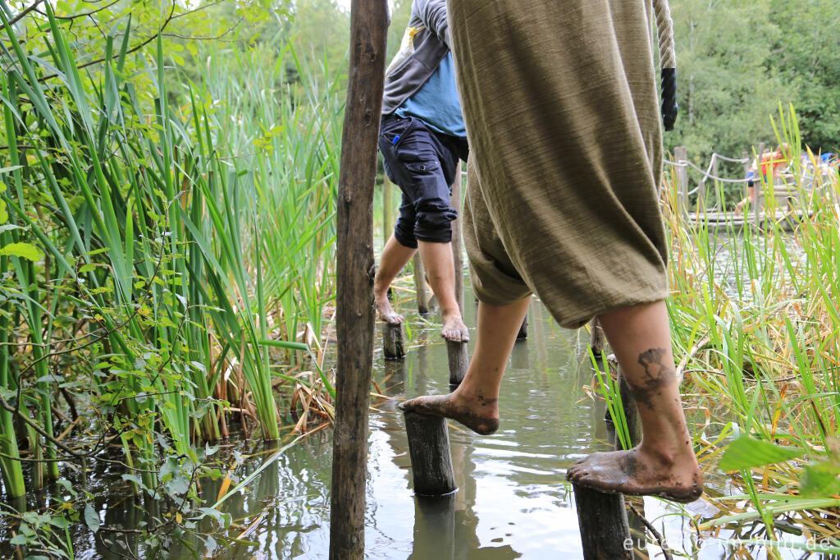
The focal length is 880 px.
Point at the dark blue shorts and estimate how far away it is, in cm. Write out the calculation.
Pixel: (421, 176)
Edges: (411, 117), (432, 242)
Size in pixels = √((432 − 411)² + (242 − 117)²) = 127 px
Real size ≈ 45.4 cm
Depth = focal length × real size ÷ size in pixels = 880 × 45.4 ÷ 127 = 314.6 cm
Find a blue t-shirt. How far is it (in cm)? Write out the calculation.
Pixel: (438, 102)
Edges: (436, 130), (447, 53)
Size in pixels = √((447 − 436)² + (130 − 53)²) = 78 px
Real size ≈ 28.2 cm
Depth = focal length × real size ÷ size in pixels = 880 × 28.2 ÷ 78 = 318.2 cm
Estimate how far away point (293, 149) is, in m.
3.287
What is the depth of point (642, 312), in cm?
181.5
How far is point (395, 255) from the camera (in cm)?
345.7
